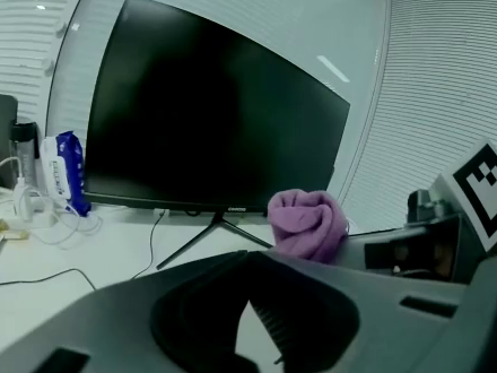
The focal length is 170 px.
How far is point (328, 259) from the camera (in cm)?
12.5
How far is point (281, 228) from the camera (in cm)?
14.2
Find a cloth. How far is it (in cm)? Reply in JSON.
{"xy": [308, 219], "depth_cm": 13.0}
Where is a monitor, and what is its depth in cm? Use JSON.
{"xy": [217, 109], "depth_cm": 30.5}
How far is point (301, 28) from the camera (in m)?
0.504
